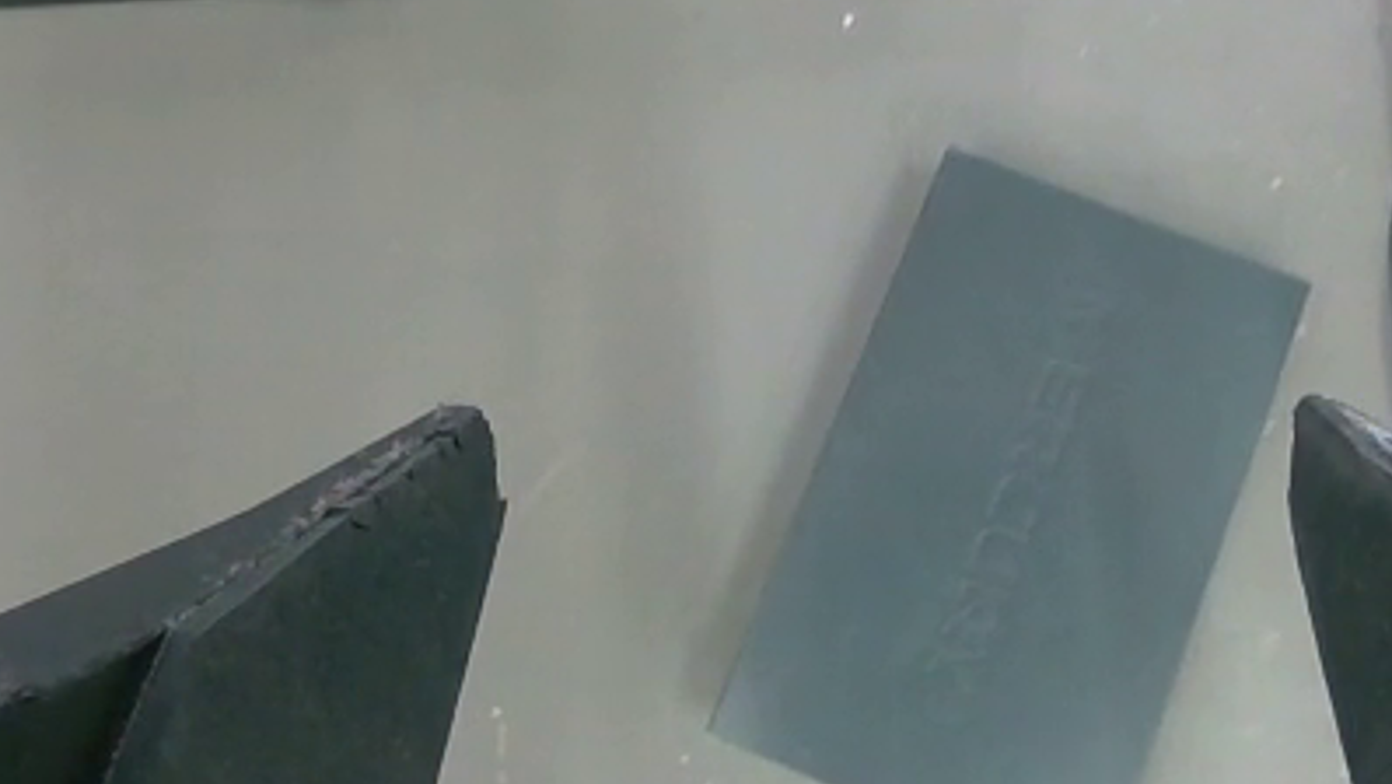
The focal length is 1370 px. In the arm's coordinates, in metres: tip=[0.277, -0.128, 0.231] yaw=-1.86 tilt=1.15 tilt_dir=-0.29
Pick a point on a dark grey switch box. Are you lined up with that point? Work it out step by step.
Dark grey switch box: pixel (974, 624)
Going straight down, the gripper lands at: (901, 554)
Error right in the image ≈ 0.017 m
Error up in the image ≈ -0.017 m
Image right, in the arm's axes = (cos(yaw), sin(yaw)) = (cos(-1.86), sin(-1.86)) = (-0.285, -0.958)
Image up, in the arm's axes = (-sin(yaw), cos(yaw)) = (0.958, -0.285)
Move = error right × image right + error up × image up = 0.017 × (-0.285, -0.958) + (-0.017) × (0.958, -0.285) = (-0.021, -0.011) m
Target = tip + move = (0.277, -0.128) + (-0.021, -0.011) = (0.256, -0.139) m
Distance to move = √((-0.021)² + (-0.011)²) = 0.024 m
Lined up (within 0.02 m)? 0.024 ≥ 0.02, so no
